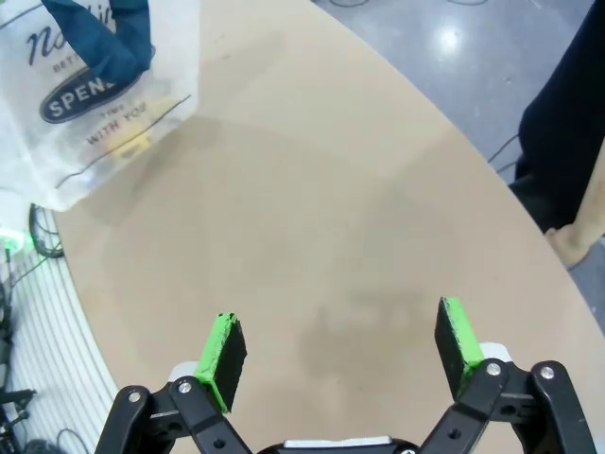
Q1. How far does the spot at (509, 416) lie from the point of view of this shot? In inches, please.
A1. 3.0 inches

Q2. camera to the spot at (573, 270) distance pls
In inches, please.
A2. 46.3 inches

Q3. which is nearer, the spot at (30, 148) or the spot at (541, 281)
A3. The spot at (30, 148)

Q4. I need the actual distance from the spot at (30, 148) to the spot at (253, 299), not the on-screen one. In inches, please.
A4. 12.4 inches

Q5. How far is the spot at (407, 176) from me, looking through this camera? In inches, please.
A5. 16.5 inches

